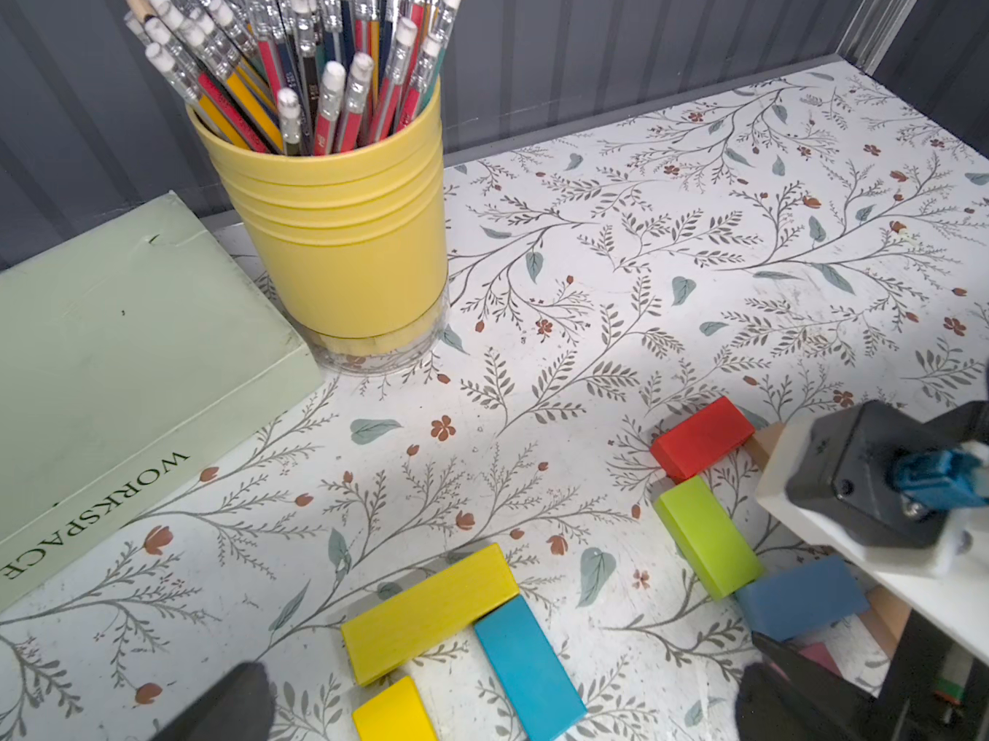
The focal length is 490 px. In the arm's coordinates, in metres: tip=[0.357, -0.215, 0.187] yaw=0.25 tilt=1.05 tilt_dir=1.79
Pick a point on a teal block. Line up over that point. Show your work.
Teal block: pixel (528, 680)
Spot straight below the gripper: (482, 725)
Gap right in the picture ≈ 0.022 m
Gap up in the picture ≈ 0.017 m
Picture right, in the arm's axes = (cos(yaw), sin(yaw)) = (cos(0.25), sin(0.25)) = (0.969, 0.247)
Picture up, in the arm's axes = (-sin(yaw), cos(yaw)) = (-0.247, 0.969)
Move = gap right × picture right + gap up × picture up = 0.022 × (0.969, 0.247) + 0.017 × (-0.247, 0.969) = (0.017, 0.022) m
Target = tip + move = (0.357, -0.215) + (0.017, 0.022) = (0.374, -0.193) m
Length of the move = √(0.017² + 0.022²) = 0.028 m
Lined up before moving (within 0.02 m)? 0.028 ≥ 0.02, so no
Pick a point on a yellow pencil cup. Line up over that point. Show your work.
Yellow pencil cup: pixel (347, 230)
Spot straight below the gripper: (482, 725)
Gap right in the picture ≈ -0.070 m
Gap up in the picture ≈ 0.183 m
Picture right, in the arm's axes = (cos(yaw), sin(yaw)) = (cos(0.25), sin(0.25)) = (0.969, 0.247)
Picture up, in the arm's axes = (-sin(yaw), cos(yaw)) = (-0.247, 0.969)
Move = gap right × picture right + gap up × picture up = -0.070 × (0.969, 0.247) + 0.183 × (-0.247, 0.969) = (-0.113, 0.160) m
Target = tip + move = (0.357, -0.215) + (-0.113, 0.160) = (0.244, -0.055) m
Length of the move = √((-0.113)² + 0.160²) = 0.196 m
Lined up before moving (within 0.02 m)? 0.196 ≥ 0.02, so no
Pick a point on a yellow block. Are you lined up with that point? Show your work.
Yellow block: pixel (430, 612)
Spot straight below the gripper: (482, 725)
Gap right in the picture ≈ -0.027 m
Gap up in the picture ≈ 0.046 m
Picture right, in the arm's axes = (cos(yaw), sin(yaw)) = (cos(0.25), sin(0.25)) = (0.969, 0.247)
Picture up, in the arm's axes = (-sin(yaw), cos(yaw)) = (-0.247, 0.969)
Move = gap right × picture right + gap up × picture up = -0.027 × (0.969, 0.247) + 0.046 × (-0.247, 0.969) = (-0.038, 0.038) m
Target = tip + move = (0.357, -0.215) + (-0.038, 0.038) = (0.319, -0.177) m
Length of the move = √((-0.038)² + 0.038²) = 0.054 m
Lined up (within 0.02 m)? 0.054 ≥ 0.02, so no
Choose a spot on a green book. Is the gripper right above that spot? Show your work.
Green book: pixel (30, 397)
Spot straight below the gripper: (482, 725)
Gap right in the picture ≈ -0.257 m
Gap up in the picture ≈ 0.145 m
Picture right, in the arm's axes = (cos(yaw), sin(yaw)) = (cos(0.25), sin(0.25)) = (0.969, 0.247)
Picture up, in the arm's axes = (-sin(yaw), cos(yaw)) = (-0.247, 0.969)
Move = gap right × picture right + gap up × picture up = -0.257 × (0.969, 0.247) + 0.145 × (-0.247, 0.969) = (-0.285, 0.077) m
Target = tip + move = (0.357, -0.215) + (-0.285, 0.077) = (0.072, -0.138) m
Length of the move = √((-0.285)² + 0.077²) = 0.295 m
Lined up (within 0.02 m)? 0.295 ≥ 0.02, so no
